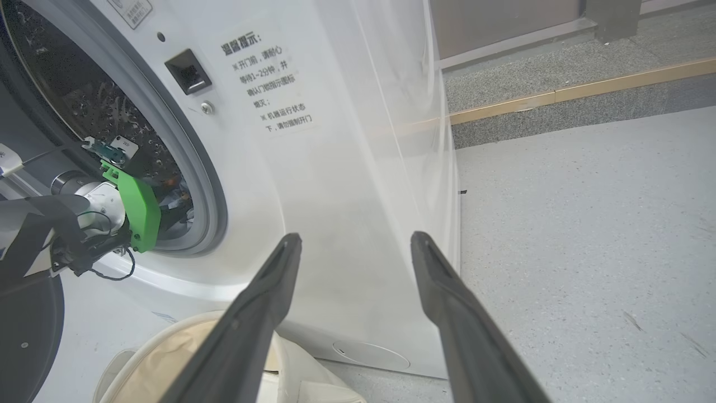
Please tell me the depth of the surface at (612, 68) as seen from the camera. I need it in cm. 66.0
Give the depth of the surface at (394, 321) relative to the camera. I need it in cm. 27.9
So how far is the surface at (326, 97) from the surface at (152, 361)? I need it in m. 0.493
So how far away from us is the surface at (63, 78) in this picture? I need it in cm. 36.8
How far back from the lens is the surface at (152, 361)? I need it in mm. 401
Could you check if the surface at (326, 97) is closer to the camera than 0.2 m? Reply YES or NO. YES
